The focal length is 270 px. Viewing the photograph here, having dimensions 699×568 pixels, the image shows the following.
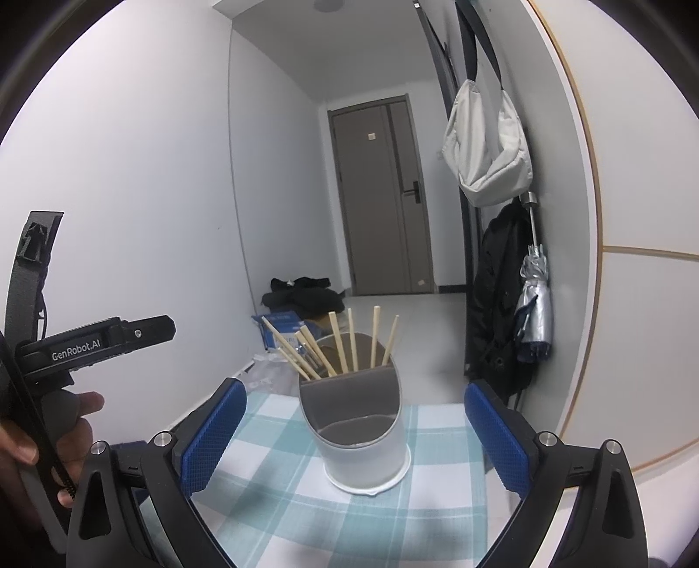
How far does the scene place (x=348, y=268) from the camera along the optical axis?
2793mm

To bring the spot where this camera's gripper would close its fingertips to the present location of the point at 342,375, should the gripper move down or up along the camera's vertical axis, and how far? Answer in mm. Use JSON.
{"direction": "down", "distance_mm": 45}

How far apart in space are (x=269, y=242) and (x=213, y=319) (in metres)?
0.668

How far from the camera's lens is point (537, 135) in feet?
1.161

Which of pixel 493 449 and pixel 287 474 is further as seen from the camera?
pixel 287 474

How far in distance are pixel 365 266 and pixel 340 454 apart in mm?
2570

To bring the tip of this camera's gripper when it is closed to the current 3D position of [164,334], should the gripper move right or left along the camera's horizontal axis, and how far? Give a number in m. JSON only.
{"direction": "left", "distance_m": 0.132}

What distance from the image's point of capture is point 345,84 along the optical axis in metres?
2.158

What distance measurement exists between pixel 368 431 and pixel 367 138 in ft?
8.895

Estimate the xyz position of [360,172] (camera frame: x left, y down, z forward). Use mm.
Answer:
(-33, -1283, 2463)

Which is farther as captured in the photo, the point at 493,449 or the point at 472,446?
the point at 472,446

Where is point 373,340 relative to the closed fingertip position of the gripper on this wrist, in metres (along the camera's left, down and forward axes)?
(-0.018, 0.008, 0.178)

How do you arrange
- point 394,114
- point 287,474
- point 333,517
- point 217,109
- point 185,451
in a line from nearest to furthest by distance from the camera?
point 185,451 → point 333,517 → point 287,474 → point 217,109 → point 394,114

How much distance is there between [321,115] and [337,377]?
289.5 centimetres

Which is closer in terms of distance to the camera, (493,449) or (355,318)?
(493,449)

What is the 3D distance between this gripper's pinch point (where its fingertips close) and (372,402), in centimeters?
18.7

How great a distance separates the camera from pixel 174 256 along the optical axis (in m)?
0.955

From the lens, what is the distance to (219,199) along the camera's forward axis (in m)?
1.203

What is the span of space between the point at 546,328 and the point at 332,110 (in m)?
2.877

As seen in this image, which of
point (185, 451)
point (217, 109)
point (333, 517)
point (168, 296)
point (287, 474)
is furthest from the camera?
point (217, 109)

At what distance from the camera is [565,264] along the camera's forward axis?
1.181ft

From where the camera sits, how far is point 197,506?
0.777ft

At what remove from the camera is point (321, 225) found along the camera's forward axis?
2.388 meters

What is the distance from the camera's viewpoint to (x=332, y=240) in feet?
8.554

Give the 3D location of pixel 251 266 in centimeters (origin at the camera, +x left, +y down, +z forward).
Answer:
(60.4, -20.6, 146.3)

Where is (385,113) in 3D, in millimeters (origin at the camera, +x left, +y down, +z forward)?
(-282, -1854, 2177)

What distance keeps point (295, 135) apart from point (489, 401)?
2.390m
